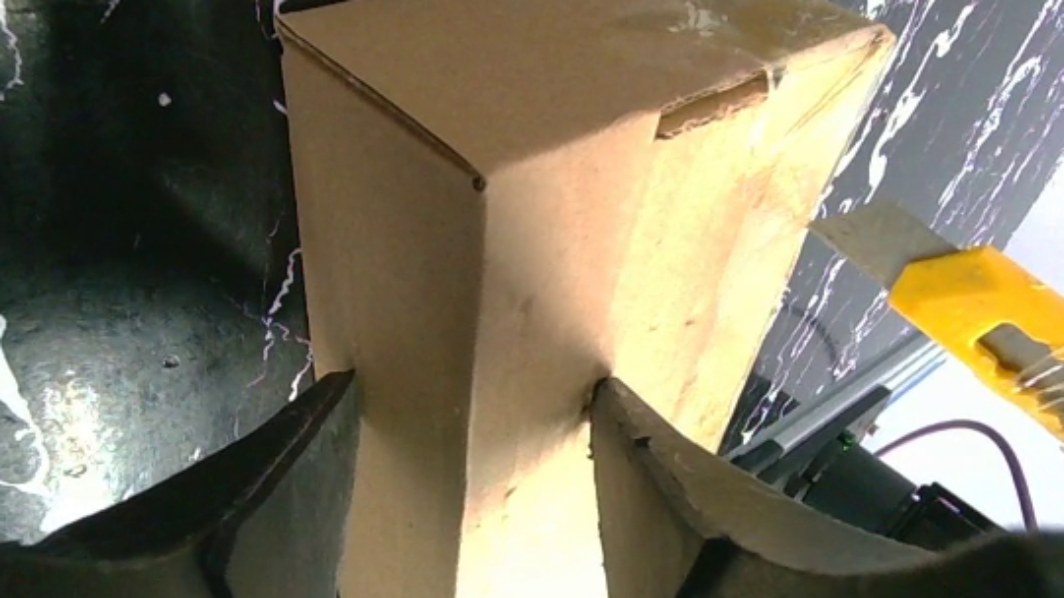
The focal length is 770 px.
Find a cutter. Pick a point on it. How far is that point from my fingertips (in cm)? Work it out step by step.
Where the fingertips would meet: pixel (470, 390), depth ≈ 14.9 cm
Cutter: pixel (990, 327), depth ≈ 14.0 cm
Ahead = object depth - fingertip depth = 14.0 - 14.9 = -0.9 cm
Right of the fingertips ≈ 9.6 cm
Down from the fingertips ≈ -1.2 cm
Distance = √(ahead² + right² + down²) = √((-0.9)² + 9.6² + (-1.2)²) = 9.7 cm
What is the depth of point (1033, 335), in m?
0.136
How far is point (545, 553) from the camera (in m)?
0.164
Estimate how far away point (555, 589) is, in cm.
18.1
